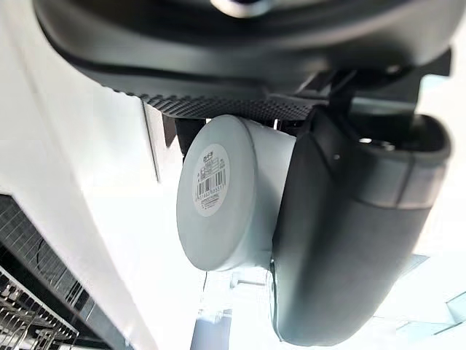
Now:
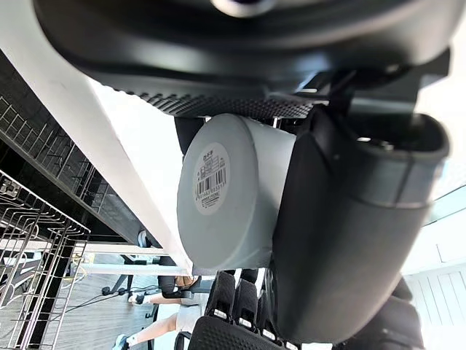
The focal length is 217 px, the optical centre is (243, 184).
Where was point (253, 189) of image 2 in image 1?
moved
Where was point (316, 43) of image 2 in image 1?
on the gripper
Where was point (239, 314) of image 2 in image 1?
out of view
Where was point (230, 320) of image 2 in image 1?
out of view
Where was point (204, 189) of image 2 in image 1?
moved
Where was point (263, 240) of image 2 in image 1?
moved
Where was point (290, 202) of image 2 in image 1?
on the gripper
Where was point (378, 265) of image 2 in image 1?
on the gripper
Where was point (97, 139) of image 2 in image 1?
[112, 293]
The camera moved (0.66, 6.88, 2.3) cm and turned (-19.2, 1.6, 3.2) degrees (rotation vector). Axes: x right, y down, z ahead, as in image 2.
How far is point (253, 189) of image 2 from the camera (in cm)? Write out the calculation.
In image 1: it moved, so can't triangulate
Depth by eye ≈ 7.2 cm
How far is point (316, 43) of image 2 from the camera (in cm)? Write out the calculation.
In image 1: it moves with the camera, so can't triangulate
Depth by eye ≈ 4.1 cm
